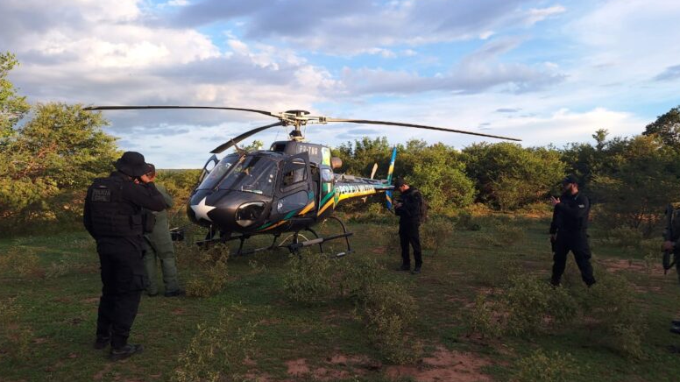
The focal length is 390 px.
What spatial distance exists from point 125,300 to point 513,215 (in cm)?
2398

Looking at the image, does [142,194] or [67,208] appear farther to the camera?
[67,208]

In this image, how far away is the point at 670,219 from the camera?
5.33 metres

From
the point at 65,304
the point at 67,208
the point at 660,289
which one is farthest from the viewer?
the point at 67,208

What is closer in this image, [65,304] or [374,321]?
[374,321]

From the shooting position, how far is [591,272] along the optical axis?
6.42 meters

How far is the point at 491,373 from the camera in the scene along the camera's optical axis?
4.00 meters

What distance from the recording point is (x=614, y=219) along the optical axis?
14362 millimetres

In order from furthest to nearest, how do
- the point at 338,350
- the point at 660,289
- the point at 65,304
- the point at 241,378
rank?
1. the point at 660,289
2. the point at 65,304
3. the point at 338,350
4. the point at 241,378

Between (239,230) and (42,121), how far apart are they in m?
14.5

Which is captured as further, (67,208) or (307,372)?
(67,208)

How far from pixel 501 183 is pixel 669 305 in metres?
20.9

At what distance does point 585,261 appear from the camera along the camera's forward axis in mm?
6448

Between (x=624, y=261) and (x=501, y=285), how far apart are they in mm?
5444

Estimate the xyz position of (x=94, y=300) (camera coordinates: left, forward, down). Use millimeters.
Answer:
(3816, 6109, 1708)

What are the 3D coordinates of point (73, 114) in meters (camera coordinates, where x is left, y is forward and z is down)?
(12.12, 17.85, -3.48)

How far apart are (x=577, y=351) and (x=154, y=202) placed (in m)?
5.17

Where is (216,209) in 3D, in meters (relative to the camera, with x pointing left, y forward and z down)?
(2.23, 7.13, 0.34)

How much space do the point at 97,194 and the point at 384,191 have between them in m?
9.55

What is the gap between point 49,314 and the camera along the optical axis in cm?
539

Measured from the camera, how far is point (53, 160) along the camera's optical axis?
590 inches

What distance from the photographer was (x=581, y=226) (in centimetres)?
642

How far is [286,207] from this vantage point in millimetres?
8133
